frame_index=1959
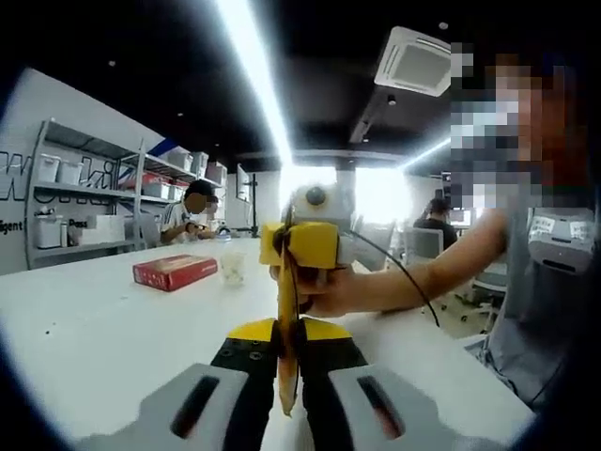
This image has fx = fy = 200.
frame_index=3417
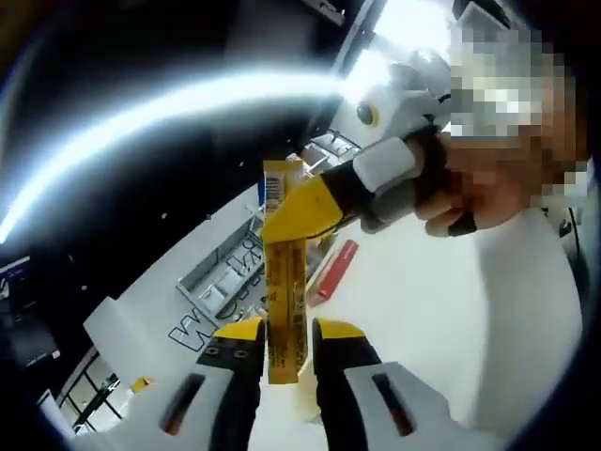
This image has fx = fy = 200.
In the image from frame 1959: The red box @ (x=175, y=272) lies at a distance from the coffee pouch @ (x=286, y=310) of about 43.6 cm.
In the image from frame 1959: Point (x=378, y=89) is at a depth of 212.9 cm.
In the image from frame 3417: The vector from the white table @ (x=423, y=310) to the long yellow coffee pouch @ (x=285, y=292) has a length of 16.9 cm.
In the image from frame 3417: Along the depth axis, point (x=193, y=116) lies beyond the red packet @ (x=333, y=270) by 125.8 cm.
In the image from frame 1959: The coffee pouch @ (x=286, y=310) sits 10.4 cm from the camera.
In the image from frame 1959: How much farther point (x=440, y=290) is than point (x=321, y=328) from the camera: 22.4 cm.
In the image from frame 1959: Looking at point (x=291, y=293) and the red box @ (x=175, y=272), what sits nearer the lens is point (x=291, y=293).
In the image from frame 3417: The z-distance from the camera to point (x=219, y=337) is 8.0 cm.
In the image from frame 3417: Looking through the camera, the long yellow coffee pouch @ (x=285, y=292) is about 11.0 cm away.
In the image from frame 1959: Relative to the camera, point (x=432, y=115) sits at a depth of 237.8 cm.
